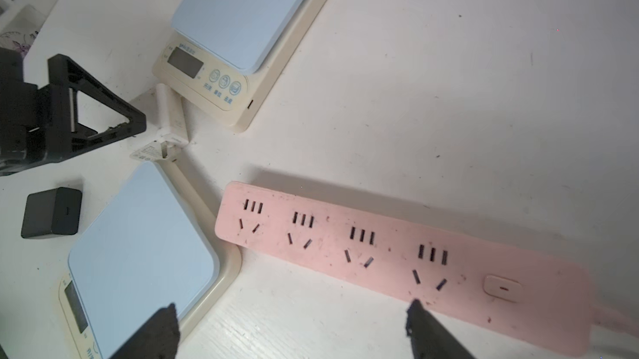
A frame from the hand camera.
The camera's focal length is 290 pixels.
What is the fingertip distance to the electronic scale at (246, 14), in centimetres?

about 25.0 cm

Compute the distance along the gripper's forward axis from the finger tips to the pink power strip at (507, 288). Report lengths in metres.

about 0.050 m

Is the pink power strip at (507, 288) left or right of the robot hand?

right

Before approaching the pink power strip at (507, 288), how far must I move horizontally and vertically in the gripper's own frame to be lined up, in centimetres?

11.8 cm to the right / 4.0 cm down

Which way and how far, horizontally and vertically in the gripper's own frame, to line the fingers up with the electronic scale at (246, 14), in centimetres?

4.1 cm to the left / 8.1 cm up

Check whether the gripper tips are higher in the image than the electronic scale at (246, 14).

no

